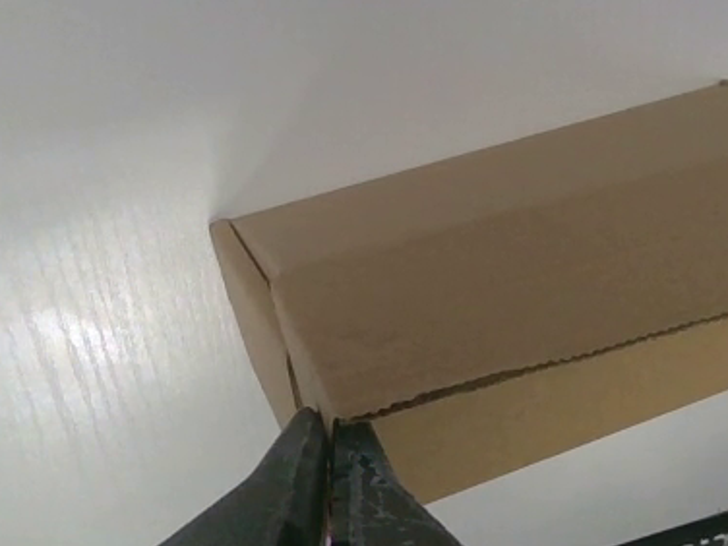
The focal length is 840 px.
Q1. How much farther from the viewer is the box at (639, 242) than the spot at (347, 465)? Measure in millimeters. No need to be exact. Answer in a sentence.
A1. The front-to-back separation from the spot at (347, 465) back to the box at (639, 242) is 52 mm.

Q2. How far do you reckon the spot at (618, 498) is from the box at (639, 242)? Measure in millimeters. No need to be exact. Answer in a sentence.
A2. The straight-line distance between the spot at (618, 498) and the box at (639, 242) is 211 mm.

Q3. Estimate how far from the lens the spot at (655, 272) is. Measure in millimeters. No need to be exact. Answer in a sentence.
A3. Measured from the camera, the spot at (655, 272) is 156 mm away.

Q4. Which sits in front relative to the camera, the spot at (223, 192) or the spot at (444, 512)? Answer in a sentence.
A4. Between the spot at (223, 192) and the spot at (444, 512), the lens is nearest to the spot at (223, 192).

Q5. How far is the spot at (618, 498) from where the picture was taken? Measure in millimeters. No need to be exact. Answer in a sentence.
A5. The spot at (618, 498) has a depth from the camera of 341 mm.

